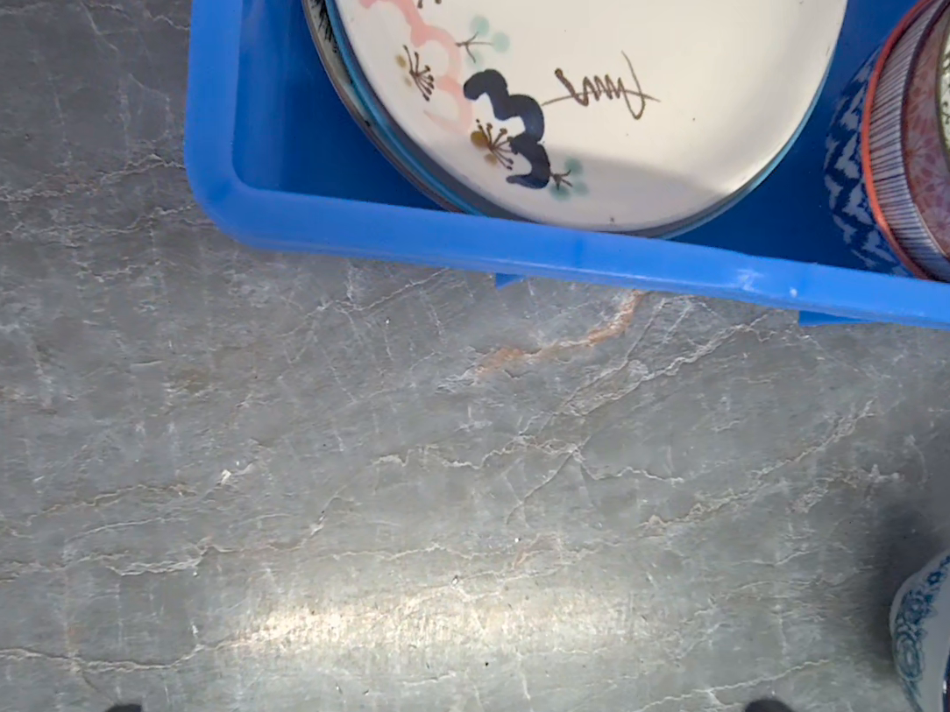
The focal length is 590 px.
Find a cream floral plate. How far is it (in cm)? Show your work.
Location: (589, 46)
Endpoints: (351, 60), (829, 60)
Size in the image = 829 - 351 = 478 px
True size: about 18.2 cm
Distance = focal length * true size / size in the image = 590 * 18.2 / 478 = 22.5 cm
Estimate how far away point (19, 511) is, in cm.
24.2
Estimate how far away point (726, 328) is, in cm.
28.9
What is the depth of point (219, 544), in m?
0.26
